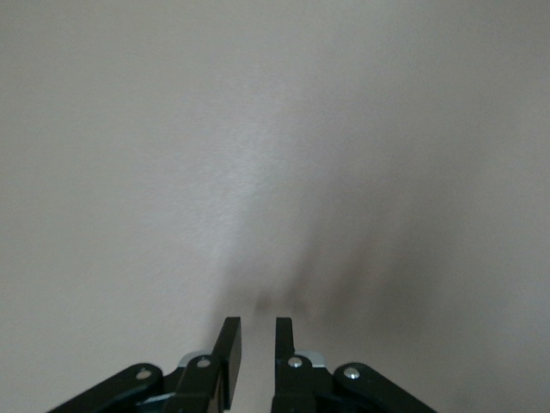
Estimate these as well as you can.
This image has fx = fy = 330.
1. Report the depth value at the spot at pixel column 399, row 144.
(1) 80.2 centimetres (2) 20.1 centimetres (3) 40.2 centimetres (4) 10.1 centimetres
2
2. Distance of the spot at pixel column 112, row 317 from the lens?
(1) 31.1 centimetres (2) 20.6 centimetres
2
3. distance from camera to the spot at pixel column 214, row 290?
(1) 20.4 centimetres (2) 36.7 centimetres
1
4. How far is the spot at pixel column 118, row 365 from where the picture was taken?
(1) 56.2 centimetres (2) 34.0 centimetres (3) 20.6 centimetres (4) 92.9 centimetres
3
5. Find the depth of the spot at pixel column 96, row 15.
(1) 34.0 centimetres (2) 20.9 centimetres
2
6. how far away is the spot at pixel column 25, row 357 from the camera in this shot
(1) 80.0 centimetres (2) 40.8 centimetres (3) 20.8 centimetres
3
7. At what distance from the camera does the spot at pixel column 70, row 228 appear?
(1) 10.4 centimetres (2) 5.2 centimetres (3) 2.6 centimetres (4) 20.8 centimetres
4
